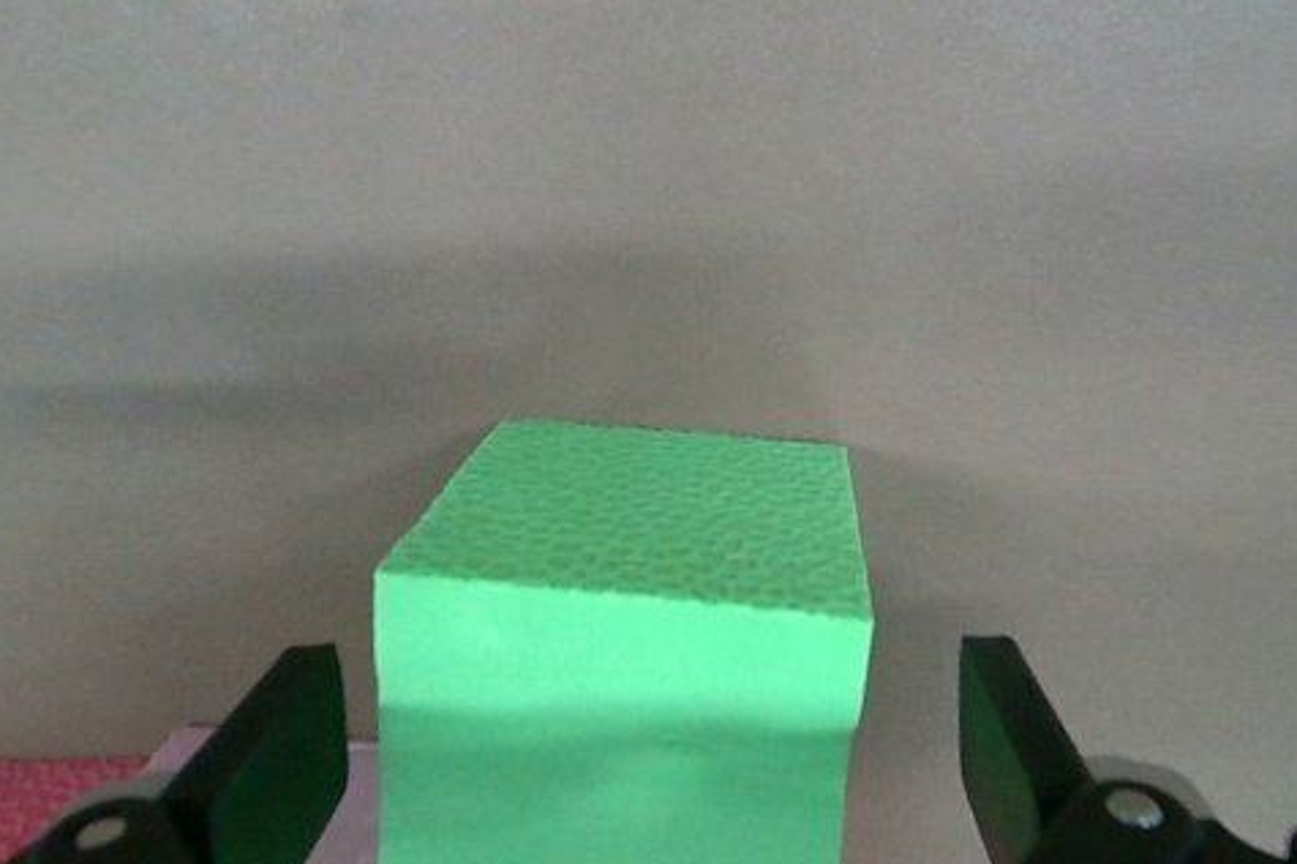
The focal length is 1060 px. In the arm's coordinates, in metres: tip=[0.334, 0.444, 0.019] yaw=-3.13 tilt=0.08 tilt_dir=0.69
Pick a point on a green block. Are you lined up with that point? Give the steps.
Green block: at (622, 666)
Where the gripper would land: (653, 660)
Offset right in the image ≈ 0.002 m
Offset up in the image ≈ 0.024 m
Image right, in the arm's axes = (cos(yaw), sin(yaw)) = (cos(-3.13), sin(-3.13)) = (-1.000, -0.012)
Image up, in the arm's axes = (-sin(yaw), cos(yaw)) = (0.012, -1.000)
Move = offset right * image right + offset up * image up = 0.002 * (-1.000, -0.012) + 0.024 * (0.012, -1.000) = (-0.002, -0.024) m
Goal = tip + move = (0.334, 0.444) + (-0.002, -0.024) = (0.332, 0.420) m
Length of the move = sqrt((-0.002)^2 + (-0.024)^2) = 0.024 m
Lined up (within 0.02 m)? 0.024 >= 0.02, so no
